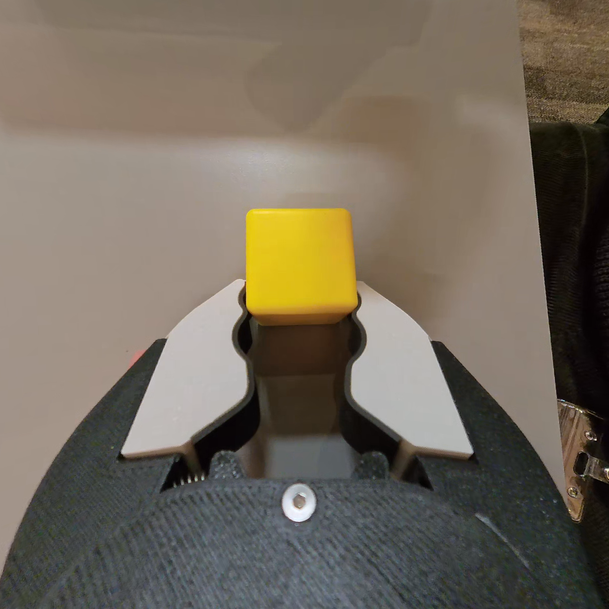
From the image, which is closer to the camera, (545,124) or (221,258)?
(221,258)

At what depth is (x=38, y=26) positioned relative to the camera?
16.9cm

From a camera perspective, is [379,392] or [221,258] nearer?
[379,392]

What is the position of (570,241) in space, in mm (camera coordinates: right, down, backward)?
(197, -46, -212)

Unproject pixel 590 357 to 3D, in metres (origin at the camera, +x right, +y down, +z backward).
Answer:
(0.198, 0.037, -0.197)

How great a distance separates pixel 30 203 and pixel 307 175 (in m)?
0.146

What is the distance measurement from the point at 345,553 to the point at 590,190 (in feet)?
0.983

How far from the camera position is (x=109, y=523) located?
5.0 centimetres

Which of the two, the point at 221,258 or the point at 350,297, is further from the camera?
the point at 221,258

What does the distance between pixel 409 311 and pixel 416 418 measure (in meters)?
0.090

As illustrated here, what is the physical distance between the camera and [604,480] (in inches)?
7.42

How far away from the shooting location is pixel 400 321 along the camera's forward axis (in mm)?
100

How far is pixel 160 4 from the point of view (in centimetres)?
17.7

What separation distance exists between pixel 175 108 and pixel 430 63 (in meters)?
0.158

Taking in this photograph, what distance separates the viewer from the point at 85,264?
0.145 metres

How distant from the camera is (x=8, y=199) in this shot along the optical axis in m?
0.149

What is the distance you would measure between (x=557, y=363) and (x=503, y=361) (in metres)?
0.103

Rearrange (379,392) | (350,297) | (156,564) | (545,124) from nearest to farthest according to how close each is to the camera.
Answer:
1. (156,564)
2. (379,392)
3. (350,297)
4. (545,124)

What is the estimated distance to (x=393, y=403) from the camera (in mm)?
72

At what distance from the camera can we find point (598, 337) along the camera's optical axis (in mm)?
192

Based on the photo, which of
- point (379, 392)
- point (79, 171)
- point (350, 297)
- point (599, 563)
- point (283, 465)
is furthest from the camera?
point (599, 563)

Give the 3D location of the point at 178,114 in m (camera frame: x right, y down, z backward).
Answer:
(-0.071, -0.108, -0.164)

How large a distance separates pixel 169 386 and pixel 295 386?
0.073 metres
